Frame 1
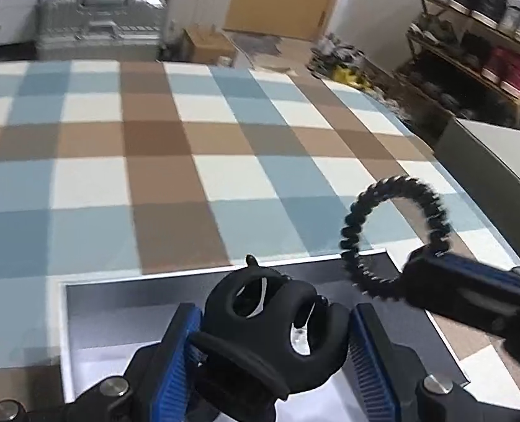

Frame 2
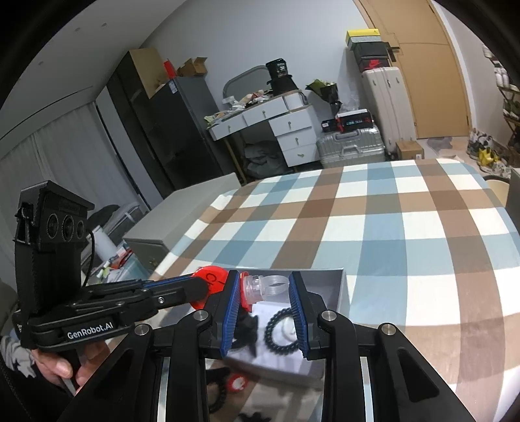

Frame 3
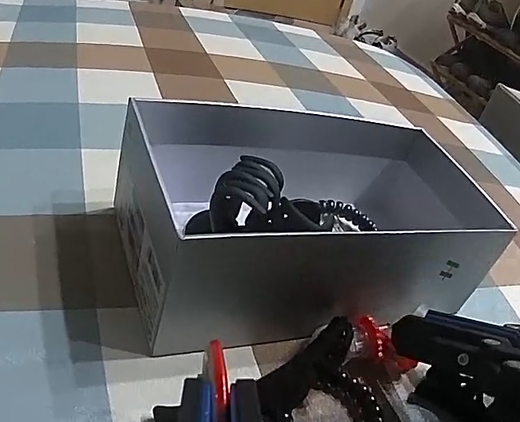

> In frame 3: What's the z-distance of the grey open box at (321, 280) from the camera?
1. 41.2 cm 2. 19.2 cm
2.
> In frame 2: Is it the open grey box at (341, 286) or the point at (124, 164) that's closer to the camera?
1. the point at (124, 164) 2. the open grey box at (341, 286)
2.
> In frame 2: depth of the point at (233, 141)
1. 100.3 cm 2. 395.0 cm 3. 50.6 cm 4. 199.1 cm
4.
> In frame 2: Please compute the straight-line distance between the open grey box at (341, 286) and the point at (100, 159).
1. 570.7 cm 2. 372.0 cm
2.
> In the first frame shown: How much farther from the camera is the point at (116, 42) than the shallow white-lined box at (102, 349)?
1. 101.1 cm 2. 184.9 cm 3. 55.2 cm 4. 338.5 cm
1.
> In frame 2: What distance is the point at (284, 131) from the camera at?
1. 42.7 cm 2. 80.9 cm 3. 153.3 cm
3.
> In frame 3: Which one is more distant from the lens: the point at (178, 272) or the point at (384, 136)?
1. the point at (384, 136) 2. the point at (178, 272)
1.
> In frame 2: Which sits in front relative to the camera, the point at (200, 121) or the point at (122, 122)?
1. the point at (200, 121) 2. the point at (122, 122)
1.
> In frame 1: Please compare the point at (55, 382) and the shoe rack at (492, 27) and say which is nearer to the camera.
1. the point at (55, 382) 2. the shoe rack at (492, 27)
1.
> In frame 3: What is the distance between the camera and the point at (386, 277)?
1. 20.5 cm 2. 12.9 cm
1.
